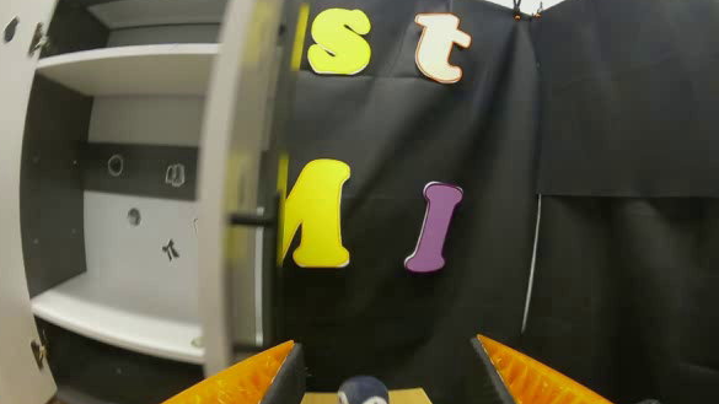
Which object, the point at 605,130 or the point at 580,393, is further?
the point at 605,130

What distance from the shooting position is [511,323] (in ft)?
3.569

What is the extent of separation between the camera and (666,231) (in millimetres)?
665

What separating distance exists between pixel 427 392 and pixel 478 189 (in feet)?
2.507

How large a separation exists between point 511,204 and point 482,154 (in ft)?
0.649

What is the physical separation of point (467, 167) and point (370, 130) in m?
0.315

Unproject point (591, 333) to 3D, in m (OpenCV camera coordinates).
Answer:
(0.664, 0.421, 0.841)

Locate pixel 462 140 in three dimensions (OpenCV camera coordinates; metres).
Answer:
(0.297, -0.205, 1.043)

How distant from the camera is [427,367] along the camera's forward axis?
3.466 feet

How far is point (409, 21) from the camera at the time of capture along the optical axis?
3.322 feet

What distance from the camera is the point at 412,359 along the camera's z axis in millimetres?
1047

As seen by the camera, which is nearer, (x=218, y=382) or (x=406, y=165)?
(x=218, y=382)

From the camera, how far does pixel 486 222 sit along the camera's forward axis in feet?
3.509

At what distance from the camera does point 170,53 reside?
0.376 metres

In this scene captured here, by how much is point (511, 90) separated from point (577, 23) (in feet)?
1.208

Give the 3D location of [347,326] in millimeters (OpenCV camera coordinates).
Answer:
(-37, 396, 1002)

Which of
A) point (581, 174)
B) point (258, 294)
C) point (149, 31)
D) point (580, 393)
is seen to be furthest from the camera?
point (581, 174)

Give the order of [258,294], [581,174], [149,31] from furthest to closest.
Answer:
[581,174] > [149,31] > [258,294]

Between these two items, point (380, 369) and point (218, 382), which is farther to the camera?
point (380, 369)

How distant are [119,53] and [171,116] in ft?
1.056

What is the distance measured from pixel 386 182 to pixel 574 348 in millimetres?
798

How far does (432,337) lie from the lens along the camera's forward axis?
3.462 feet

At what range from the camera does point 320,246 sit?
969mm
